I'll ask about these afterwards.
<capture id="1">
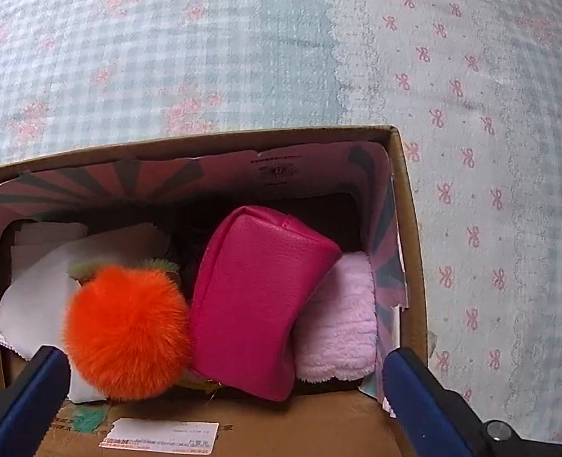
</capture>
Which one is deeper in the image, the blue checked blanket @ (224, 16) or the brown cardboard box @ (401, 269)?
The blue checked blanket
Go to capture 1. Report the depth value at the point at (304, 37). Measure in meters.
0.283 metres
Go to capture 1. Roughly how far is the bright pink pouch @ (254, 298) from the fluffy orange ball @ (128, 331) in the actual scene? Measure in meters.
0.066 metres
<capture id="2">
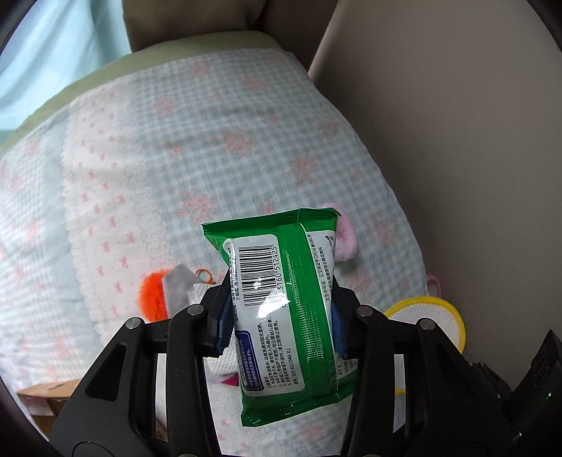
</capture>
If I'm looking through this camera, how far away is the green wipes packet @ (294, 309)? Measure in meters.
0.083 metres
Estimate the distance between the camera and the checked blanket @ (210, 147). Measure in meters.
0.307 metres
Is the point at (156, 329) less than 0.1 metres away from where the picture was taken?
Yes
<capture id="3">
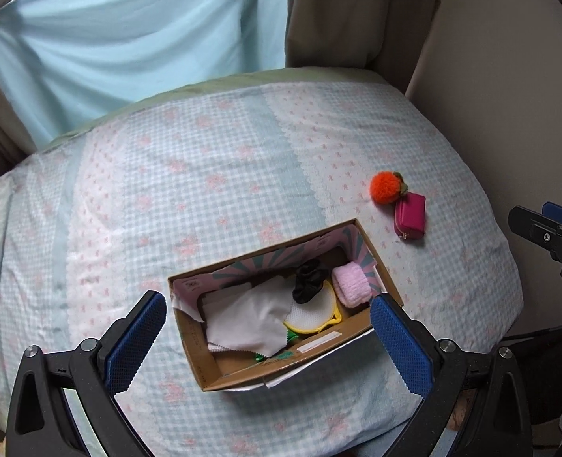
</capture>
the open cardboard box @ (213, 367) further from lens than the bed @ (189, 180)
No
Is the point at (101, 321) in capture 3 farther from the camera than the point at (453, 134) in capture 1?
Yes
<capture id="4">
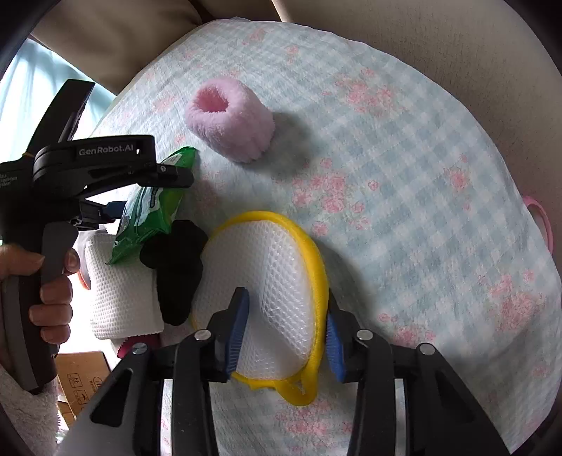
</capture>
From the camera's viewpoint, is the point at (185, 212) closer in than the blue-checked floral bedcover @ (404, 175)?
No
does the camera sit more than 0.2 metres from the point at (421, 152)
No
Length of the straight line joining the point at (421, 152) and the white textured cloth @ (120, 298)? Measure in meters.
0.241 metres
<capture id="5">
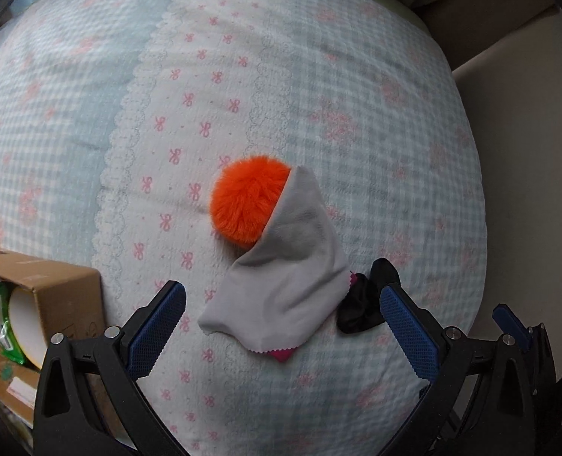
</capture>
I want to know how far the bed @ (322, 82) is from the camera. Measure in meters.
0.224 metres
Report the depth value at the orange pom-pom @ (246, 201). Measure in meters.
0.152 metres
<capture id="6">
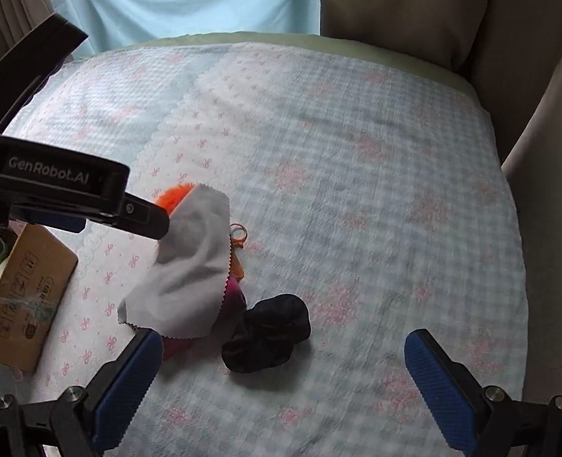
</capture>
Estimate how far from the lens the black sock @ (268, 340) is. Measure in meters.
0.208 metres
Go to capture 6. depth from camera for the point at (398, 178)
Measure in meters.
0.325 metres
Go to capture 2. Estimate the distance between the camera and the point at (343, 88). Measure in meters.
0.545 metres
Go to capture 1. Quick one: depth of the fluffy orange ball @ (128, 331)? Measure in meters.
0.167 metres
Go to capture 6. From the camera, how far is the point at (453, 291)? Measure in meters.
0.248 metres
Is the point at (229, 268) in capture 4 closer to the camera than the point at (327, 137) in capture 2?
Yes
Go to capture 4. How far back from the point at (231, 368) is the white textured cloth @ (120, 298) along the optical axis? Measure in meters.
0.055 metres
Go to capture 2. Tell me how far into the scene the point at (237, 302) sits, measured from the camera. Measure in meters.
0.085 metres
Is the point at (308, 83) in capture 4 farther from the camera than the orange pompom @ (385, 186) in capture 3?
No
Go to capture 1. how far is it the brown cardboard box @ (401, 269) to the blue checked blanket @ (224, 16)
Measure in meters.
0.261 metres
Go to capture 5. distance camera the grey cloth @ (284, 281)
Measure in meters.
0.169 metres
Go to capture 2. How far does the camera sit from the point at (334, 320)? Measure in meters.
0.081 metres
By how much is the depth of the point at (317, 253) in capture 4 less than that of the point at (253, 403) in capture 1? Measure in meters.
0.105 metres
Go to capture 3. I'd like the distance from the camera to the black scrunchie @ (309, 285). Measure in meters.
0.385 metres
